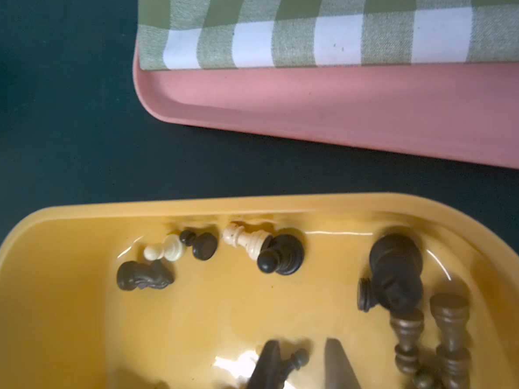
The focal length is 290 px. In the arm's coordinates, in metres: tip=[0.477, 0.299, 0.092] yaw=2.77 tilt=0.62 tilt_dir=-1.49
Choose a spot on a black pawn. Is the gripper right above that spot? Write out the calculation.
Black pawn: pixel (280, 258)
Where the gripper would land: (333, 302)
Gap right in the image ≈ -0.022 m
Gap up in the image ≈ 0.025 m
Image right, in the arm's axes = (cos(yaw), sin(yaw)) = (cos(2.77), sin(2.77)) = (-0.932, 0.363)
Image up, in the arm's axes = (-sin(yaw), cos(yaw)) = (-0.363, -0.932)
Move = gap right * image right + gap up * image up = -0.022 * (-0.932, 0.363) + 0.025 * (-0.363, -0.932) = (0.011, -0.031) m
Target = tip + move = (0.477, 0.299) + (0.011, -0.031) = (0.488, 0.268) m
Distance to move = sqrt(0.011^2 + (-0.031)^2) = 0.033 m
Lined up (within 0.02 m)? 0.033 >= 0.02, so no
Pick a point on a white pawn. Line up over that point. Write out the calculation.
White pawn: pixel (172, 247)
Where the gripper would land: (333, 302)
Gap right in the image ≈ -0.099 m
Gap up in the image ≈ 0.026 m
Image right, in the arm's axes = (cos(yaw), sin(yaw)) = (cos(2.77), sin(2.77)) = (-0.932, 0.363)
Image up, in the arm's axes = (-sin(yaw), cos(yaw)) = (-0.363, -0.932)
Move = gap right * image right + gap up * image up = -0.099 * (-0.932, 0.363) + 0.026 * (-0.363, -0.932) = (0.083, -0.060) m
Target = tip + move = (0.477, 0.299) + (0.083, -0.060) = (0.560, 0.239) m
Distance to move = sqrt(0.083^2 + (-0.060)^2) = 0.102 m
Lined up to begin with (within 0.02 m)? 0.102 >= 0.02, so no
